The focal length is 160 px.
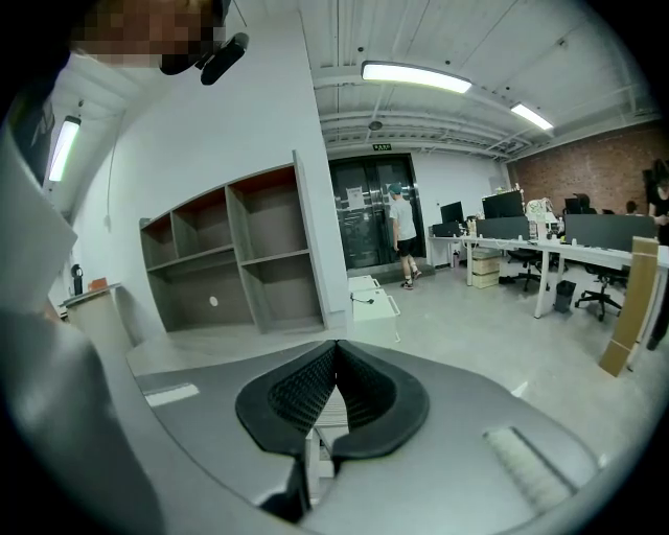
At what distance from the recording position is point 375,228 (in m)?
3.195

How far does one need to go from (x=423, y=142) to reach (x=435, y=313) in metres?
3.243

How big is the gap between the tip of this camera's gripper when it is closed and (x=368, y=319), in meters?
0.837

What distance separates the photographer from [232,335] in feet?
1.734

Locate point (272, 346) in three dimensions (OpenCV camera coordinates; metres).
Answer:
(-0.208, 0.263, 0.444)

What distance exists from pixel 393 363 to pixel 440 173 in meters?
4.178

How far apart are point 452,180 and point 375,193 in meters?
1.889

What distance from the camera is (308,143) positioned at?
53.4 cm

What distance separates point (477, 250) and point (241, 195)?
2.840 meters

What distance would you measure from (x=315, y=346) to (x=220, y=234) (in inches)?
28.47

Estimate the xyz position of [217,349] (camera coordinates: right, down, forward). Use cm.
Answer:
(-42.6, 30.5, 43.8)

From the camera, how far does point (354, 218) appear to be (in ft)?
10.378

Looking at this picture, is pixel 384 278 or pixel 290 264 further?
pixel 384 278

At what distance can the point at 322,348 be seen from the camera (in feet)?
0.309

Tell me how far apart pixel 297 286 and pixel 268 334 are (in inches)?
8.42

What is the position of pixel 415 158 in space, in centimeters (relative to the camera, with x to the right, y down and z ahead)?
(169.6, -231.3, 288.6)

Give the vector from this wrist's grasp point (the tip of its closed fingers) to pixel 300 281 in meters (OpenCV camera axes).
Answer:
(-0.143, 0.019, 0.507)

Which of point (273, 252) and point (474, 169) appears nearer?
point (273, 252)

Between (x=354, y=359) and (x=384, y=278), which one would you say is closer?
(x=354, y=359)

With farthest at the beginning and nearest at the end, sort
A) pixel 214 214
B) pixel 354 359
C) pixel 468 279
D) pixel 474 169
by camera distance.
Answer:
1. pixel 474 169
2. pixel 468 279
3. pixel 214 214
4. pixel 354 359

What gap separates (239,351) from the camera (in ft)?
1.402

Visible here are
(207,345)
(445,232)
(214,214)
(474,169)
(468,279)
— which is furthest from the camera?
(474,169)

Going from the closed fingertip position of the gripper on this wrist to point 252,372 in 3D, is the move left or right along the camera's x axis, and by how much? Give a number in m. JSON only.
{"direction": "left", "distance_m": 0.034}

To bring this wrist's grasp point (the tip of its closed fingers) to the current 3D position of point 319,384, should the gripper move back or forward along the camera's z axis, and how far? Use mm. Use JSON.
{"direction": "back", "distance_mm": 23}

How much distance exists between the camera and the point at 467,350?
0.995 metres

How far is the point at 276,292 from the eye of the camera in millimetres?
616

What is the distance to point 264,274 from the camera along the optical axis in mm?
605
